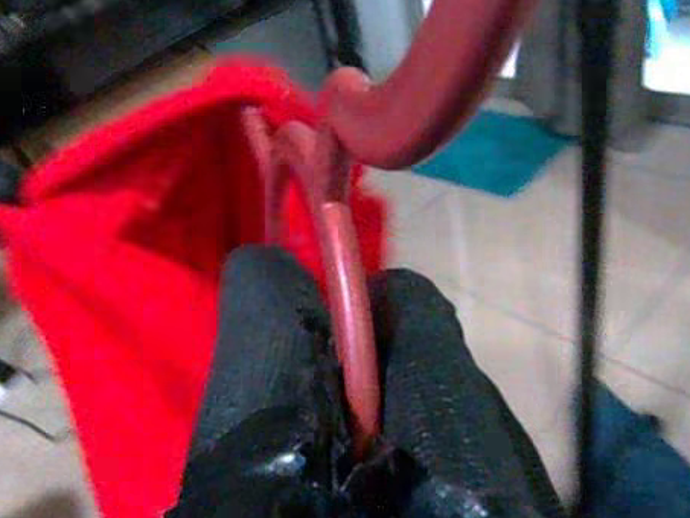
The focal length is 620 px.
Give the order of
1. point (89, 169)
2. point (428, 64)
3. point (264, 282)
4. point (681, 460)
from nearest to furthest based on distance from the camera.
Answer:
point (428, 64) < point (264, 282) < point (89, 169) < point (681, 460)

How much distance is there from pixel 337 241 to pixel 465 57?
0.090 feet

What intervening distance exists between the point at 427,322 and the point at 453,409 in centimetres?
1.4

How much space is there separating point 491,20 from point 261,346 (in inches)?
1.52

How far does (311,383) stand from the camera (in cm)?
6.3

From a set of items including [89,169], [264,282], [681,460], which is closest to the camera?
[264,282]

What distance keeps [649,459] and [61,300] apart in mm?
920

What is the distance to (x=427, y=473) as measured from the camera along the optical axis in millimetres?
58

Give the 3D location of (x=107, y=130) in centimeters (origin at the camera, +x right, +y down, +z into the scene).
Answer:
(-5.6, -3.1, 14.2)

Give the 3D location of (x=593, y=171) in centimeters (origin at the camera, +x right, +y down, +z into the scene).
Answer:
(21.4, -7.6, 55.4)

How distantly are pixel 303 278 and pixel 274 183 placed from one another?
0.116ft

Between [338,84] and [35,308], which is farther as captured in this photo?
[35,308]

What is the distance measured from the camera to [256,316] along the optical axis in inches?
2.76

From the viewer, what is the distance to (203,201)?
154 millimetres

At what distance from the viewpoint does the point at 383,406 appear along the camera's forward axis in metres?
0.067

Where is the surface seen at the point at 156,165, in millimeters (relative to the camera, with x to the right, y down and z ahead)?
(-46, -23, 146)

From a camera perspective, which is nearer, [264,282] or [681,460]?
[264,282]

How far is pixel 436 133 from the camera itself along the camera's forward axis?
0.187ft

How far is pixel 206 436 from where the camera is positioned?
0.059 meters

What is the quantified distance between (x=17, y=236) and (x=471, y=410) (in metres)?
0.137

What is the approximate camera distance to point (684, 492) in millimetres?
857

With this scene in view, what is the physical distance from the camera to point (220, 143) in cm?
14.5
